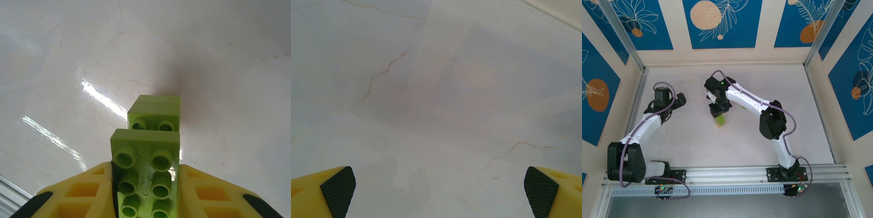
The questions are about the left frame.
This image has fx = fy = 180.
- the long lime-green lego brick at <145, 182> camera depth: 8.5 centimetres.
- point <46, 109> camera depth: 21.2 centimetres.
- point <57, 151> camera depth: 23.4 centimetres.
